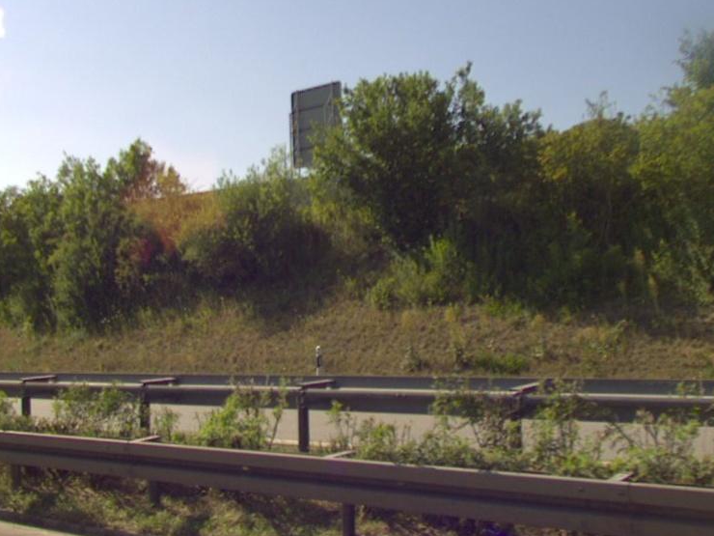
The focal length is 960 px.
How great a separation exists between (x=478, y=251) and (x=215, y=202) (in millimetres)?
15077

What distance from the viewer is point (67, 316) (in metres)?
37.1

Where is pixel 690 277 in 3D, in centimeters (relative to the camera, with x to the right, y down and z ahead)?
(780, 27, 2420)

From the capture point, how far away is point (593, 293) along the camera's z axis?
25147mm

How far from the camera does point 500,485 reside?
5661 millimetres

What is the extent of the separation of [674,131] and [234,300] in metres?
15.6

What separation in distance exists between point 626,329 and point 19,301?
83.5ft

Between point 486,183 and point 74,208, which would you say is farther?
point 74,208

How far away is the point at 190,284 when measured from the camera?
35341 mm

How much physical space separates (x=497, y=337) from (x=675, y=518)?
2022 cm

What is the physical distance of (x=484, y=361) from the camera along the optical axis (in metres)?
24.4

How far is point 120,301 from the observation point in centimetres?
3593

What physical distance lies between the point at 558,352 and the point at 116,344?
17.2m

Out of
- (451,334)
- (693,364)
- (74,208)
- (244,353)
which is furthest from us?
(74,208)

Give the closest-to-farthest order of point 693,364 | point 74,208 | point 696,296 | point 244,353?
point 693,364
point 696,296
point 244,353
point 74,208

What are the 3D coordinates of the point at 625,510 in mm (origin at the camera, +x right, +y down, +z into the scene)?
(1428, 1274, 5349)

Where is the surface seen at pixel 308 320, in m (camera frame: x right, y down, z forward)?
(-1.57, 1.57, 30.04)

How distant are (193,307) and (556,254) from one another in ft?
44.0

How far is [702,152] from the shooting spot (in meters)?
25.1

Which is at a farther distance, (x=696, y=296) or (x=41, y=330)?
(x=41, y=330)

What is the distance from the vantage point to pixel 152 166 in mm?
39546

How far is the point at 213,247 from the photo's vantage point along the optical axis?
3191 cm
